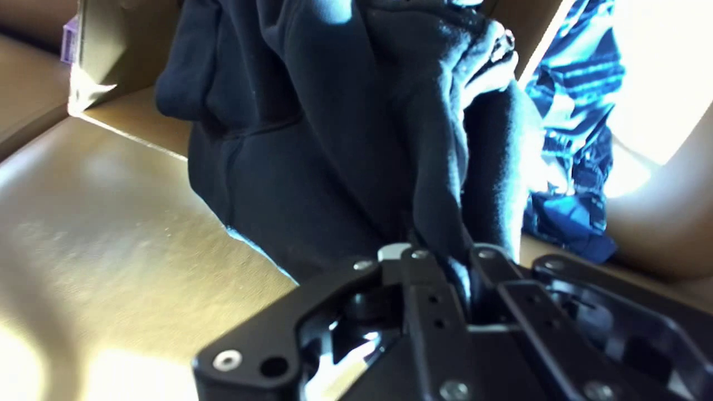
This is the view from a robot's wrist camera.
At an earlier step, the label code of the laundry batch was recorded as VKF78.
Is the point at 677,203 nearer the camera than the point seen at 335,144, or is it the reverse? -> The point seen at 335,144.
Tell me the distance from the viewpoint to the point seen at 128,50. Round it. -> 43 centimetres.
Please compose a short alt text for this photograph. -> A black robotic gripper handles dark blue fabric over a shiny tan surface.
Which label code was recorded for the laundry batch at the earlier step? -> The recorded label code was VKF78.
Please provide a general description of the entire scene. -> A black gripper reaches in from the bottom of the view and appears to be holding dark blue fabric. The fabric lies above a smooth, shiny tan surface, and a patterned blue cloth is visible at the upper right. Bright light washes out parts of the image.
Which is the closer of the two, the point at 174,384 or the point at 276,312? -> The point at 276,312.
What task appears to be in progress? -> Handling a piece of clothing or fabric
